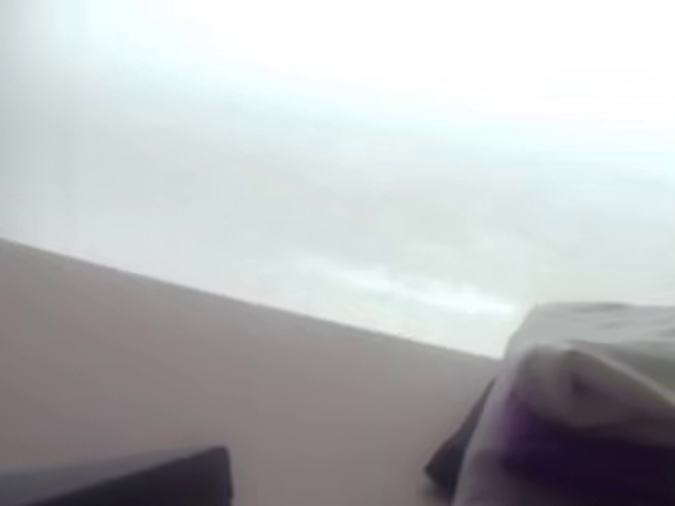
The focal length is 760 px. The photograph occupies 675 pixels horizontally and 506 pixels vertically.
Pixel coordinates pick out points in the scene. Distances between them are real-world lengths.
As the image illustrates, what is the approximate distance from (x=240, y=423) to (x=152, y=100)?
1.465ft

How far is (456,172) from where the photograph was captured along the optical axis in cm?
67.7

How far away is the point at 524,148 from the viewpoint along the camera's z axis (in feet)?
2.142

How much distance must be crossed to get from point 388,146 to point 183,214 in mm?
232

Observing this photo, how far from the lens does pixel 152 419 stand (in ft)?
1.391

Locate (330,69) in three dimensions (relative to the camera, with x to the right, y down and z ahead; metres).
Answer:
(-0.009, -0.172, 0.700)

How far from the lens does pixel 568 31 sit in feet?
2.038

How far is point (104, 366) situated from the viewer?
0.484m

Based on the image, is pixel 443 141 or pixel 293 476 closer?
pixel 293 476

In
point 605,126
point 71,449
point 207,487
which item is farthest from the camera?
point 605,126

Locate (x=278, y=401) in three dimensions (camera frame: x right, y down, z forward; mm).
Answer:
(-38, 92, 465)

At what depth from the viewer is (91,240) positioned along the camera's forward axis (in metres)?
0.830

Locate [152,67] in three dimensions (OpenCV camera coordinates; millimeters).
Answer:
(-198, -193, 764)

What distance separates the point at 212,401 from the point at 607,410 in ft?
0.814

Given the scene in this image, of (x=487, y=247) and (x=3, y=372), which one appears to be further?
(x=487, y=247)

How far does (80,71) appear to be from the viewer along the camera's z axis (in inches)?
31.34

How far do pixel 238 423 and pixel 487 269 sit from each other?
12.97 inches

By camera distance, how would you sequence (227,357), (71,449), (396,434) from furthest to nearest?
(227,357) → (396,434) → (71,449)

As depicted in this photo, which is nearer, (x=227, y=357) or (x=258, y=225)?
(x=227, y=357)

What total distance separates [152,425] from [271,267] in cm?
35.1

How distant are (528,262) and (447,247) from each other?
3.01 inches

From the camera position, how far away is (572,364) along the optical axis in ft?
0.984

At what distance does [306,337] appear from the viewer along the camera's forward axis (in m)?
0.573
